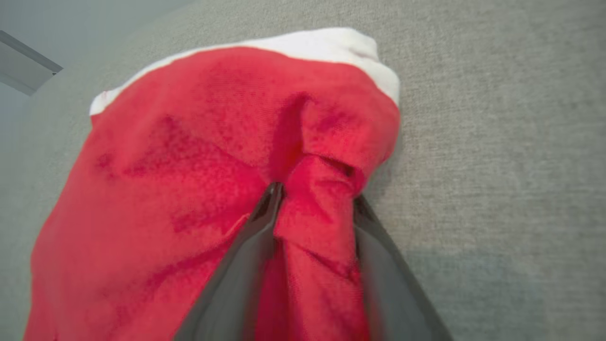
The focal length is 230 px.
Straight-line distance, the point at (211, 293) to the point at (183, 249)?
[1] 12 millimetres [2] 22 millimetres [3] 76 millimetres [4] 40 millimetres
[4] 40 millimetres
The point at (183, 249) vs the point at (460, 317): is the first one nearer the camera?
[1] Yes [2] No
[2] No
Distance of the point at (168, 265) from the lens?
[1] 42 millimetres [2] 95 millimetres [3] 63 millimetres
[2] 95 millimetres
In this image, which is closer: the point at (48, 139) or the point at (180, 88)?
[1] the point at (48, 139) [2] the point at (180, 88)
[2] the point at (180, 88)
